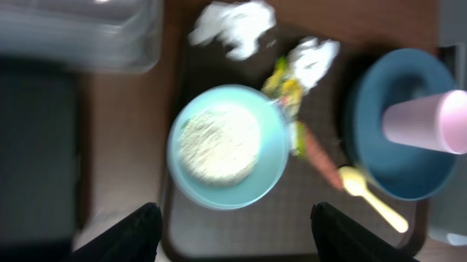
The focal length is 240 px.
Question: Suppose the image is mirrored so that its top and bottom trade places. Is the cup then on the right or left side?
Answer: right

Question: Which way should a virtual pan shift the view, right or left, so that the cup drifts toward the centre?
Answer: right

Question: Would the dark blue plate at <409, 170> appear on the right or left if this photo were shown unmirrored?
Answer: right

